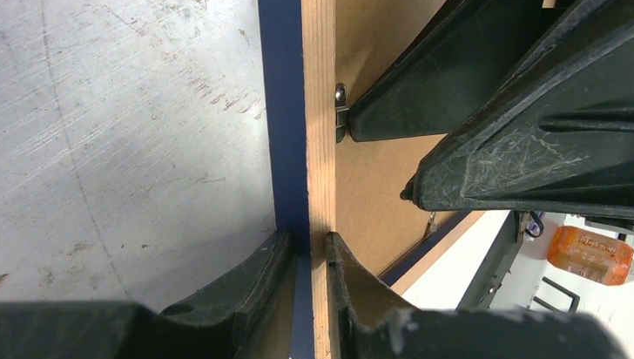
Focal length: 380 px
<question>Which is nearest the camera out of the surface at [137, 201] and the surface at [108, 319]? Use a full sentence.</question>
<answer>Comparing how far the surface at [137, 201] and the surface at [108, 319] are from the camera, the nearer is the surface at [108, 319].</answer>
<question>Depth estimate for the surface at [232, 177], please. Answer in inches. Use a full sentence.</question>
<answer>By my estimate, the surface at [232, 177] is 5.1 inches from the camera.</answer>
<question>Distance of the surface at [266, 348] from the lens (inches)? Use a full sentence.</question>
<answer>Seen from the camera, the surface at [266, 348] lies at a depth of 3.2 inches.</answer>
